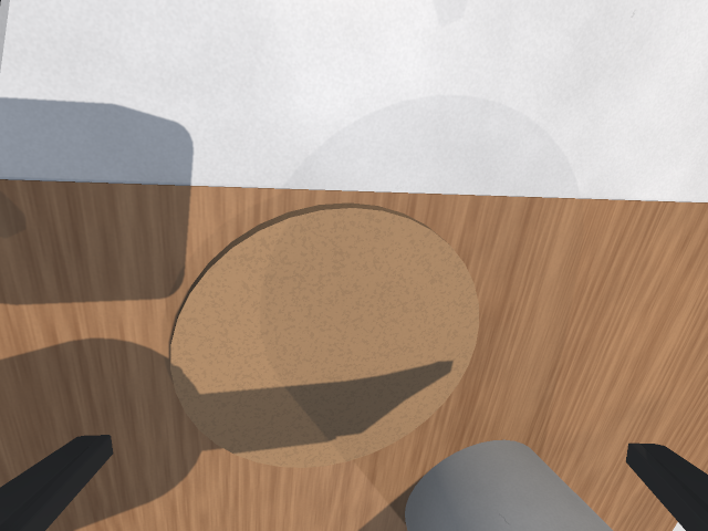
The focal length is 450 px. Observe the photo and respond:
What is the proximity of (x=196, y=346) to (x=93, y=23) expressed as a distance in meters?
0.075

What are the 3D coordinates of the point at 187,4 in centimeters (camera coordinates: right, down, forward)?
(-3.3, -5.1, 8.8)

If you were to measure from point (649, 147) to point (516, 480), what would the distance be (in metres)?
0.116

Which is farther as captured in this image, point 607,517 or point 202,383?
point 607,517

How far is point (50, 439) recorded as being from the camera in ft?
0.405

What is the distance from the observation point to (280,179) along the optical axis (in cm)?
10.8

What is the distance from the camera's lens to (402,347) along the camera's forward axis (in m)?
0.136

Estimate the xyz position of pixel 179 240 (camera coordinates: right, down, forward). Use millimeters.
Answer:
(-42, -6, 108)

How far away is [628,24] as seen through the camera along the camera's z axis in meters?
0.113

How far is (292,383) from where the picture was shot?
0.131m

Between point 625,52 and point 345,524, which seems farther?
point 345,524

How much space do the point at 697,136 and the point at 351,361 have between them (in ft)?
0.406

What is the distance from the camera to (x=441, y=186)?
0.394 ft

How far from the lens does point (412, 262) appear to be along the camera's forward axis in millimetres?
123

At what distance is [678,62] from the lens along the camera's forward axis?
12.2cm

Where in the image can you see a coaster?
[323, 335]

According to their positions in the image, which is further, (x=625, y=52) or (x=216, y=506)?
(x=216, y=506)

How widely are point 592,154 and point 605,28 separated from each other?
32 millimetres
